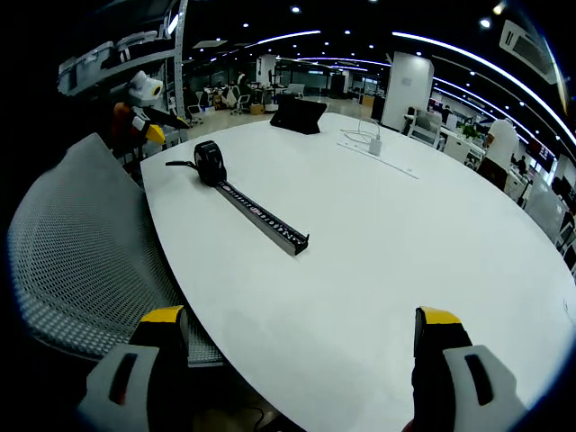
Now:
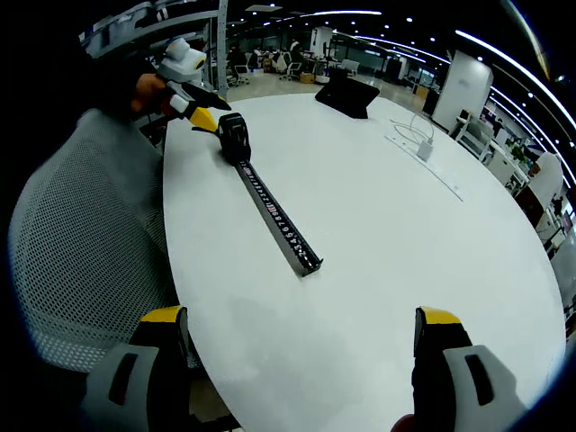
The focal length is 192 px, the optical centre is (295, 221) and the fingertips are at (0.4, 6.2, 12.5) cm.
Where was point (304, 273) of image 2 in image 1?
[297, 251]
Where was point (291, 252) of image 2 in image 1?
[280, 238]
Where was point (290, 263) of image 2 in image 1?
[281, 247]
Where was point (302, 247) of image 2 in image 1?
[289, 232]
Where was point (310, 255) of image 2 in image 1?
[297, 235]
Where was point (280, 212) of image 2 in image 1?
[263, 212]
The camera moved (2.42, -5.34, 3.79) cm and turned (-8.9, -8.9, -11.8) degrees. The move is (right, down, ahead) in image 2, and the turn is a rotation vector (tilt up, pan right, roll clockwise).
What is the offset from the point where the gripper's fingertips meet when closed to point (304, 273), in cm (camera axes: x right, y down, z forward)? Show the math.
Same point in image 1: (297, 251)
Lens distortion: small
Without the rotation = (297, 251) rotated by (8.9, 8.9, 11.8) degrees = (324, 224)
Parallax in y = 224 − 273 = -49 px
Pixels from centre = 224 − 221 = 3 px
Depth = (focal length × move down − pixels from centre × move ahead) ÷ parallax = (192 × (-5.34) − 3 × 3.79) ÷ (-49) = (-1025.28 − 11.37) ÷ (-49) = -1036.65 ÷ (-49) = 21.2 cm
Right of the camera ≈ 1.0 cm
Down from the camera ≈ 5.9 cm
From the fingertips = (right, down, depth) − fingertips = (1.0, 5.9, 21.2) − (0.4, 6.2, 12.5) = (0.6, -0.3, 8.7) cm
Between the fingers? no
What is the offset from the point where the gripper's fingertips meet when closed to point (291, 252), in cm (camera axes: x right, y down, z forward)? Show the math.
Same point in image 1: (280, 238)
Lens distortion: small
Without the rotation = (280, 238) rotated by (8.9, 8.9, 11.8) degrees = (310, 208)
Parallax in y = 208 − 252 = -44 px
Pixels from centre = 208 − 221 = -13 px
Depth = (focal length × move down − pixels from centre × move ahead) ÷ parallax = (192 × (-5.34) − (-13) × 3.79) ÷ (-44) = (-1025.28 − (-49.27)) ÷ (-44) = -976.01 ÷ (-44) = 22.2 cm
Right of the camera = (x − centre x) × depth ÷ focal length = (291 − 295) × 22.2 ÷ 192 = -0.5 cm
Down from the camera = (y − centre y) × depth ÷ focal length = (252 − 221) × 22.2 ÷ 192 = 3.6 cm
From the fingertips = (right, down, depth) − fingertips = (-0.5, 3.6, 22.2) − (0.4, 6.2, 12.5) = (-0.9, -2.6, 9.7) cm
Between the fingers? no
